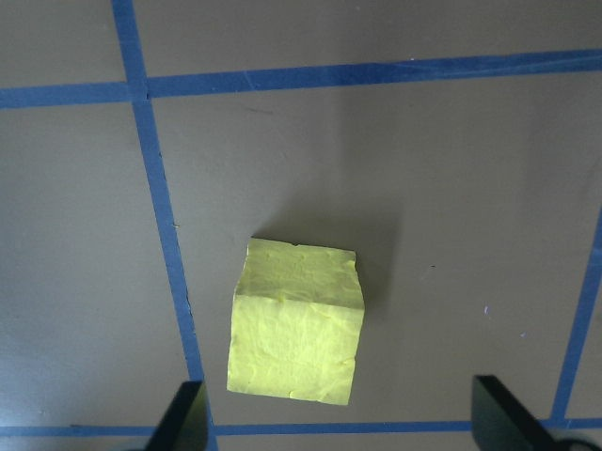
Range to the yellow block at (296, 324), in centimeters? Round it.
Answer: Around 20 cm.
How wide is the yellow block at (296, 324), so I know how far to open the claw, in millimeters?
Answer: Just about 60 mm.
